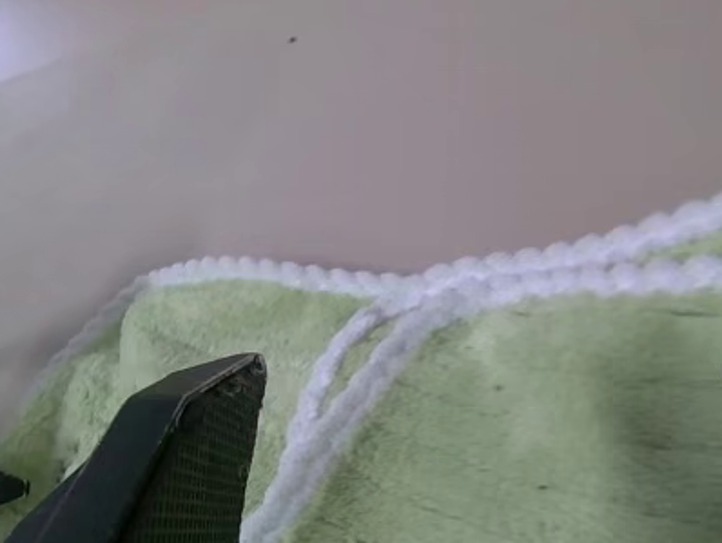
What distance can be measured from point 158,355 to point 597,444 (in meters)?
0.14

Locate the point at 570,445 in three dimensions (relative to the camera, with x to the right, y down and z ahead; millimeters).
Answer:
(39, 32, 128)

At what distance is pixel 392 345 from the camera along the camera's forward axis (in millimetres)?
170

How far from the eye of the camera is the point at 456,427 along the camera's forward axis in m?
0.15

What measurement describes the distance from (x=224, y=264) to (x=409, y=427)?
0.10 m

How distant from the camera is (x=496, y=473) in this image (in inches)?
5.28

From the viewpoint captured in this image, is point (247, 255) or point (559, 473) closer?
point (559, 473)

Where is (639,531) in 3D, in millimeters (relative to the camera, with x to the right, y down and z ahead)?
(46, 43, 112)

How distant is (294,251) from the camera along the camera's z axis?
0.23m

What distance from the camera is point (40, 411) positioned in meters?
0.25

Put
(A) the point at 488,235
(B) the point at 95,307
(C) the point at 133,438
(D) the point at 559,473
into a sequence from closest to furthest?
(C) the point at 133,438 → (D) the point at 559,473 → (A) the point at 488,235 → (B) the point at 95,307

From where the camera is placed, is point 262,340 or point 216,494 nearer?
point 216,494

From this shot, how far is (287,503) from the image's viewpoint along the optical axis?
0.509 ft

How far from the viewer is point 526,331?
15.1 centimetres

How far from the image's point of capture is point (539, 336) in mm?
147

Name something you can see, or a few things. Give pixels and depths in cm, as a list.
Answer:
- towel (583,482): 12.2 cm

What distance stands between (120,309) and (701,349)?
0.641ft
